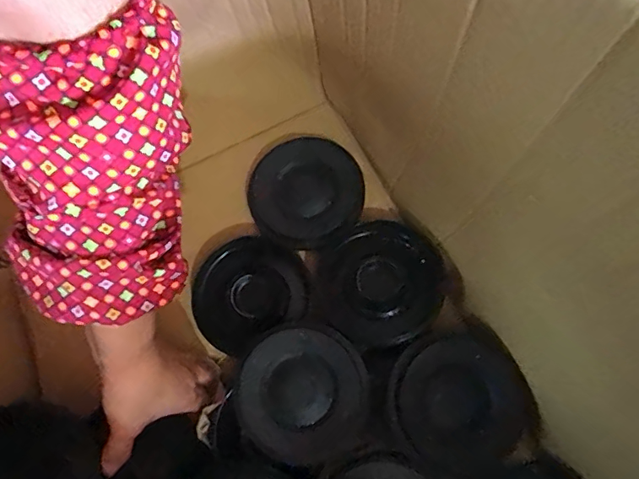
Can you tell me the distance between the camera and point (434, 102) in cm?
36.7

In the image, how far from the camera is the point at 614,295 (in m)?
0.326

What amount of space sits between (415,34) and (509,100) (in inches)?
3.16

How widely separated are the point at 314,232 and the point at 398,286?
0.341 ft

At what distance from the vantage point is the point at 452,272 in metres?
0.485

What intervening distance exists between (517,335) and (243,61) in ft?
1.192

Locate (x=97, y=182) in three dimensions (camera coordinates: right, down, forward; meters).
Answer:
(-0.125, -0.032, 0.271)

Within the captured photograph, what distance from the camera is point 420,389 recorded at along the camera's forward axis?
1.520ft

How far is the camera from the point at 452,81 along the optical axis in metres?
0.332

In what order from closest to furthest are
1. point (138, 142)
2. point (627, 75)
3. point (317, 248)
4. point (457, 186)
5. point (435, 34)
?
point (627, 75) → point (138, 142) → point (435, 34) → point (457, 186) → point (317, 248)

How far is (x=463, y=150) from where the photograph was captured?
1.233 feet

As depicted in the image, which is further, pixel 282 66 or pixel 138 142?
pixel 282 66

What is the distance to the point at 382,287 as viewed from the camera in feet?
1.636

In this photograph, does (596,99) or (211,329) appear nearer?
(596,99)

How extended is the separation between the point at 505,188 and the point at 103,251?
0.918ft

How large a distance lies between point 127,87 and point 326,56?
27.5cm

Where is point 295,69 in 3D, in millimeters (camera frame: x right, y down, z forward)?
(-25, -175, 505)

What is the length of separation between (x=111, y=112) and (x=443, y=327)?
352mm

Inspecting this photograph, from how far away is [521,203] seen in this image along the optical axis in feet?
1.171

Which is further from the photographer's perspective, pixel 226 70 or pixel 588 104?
pixel 226 70

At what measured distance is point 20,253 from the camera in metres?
0.318

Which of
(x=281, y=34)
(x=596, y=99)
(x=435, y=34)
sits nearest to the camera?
(x=596, y=99)

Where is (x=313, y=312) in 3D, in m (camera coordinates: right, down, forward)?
(-0.006, 0.074, 0.501)
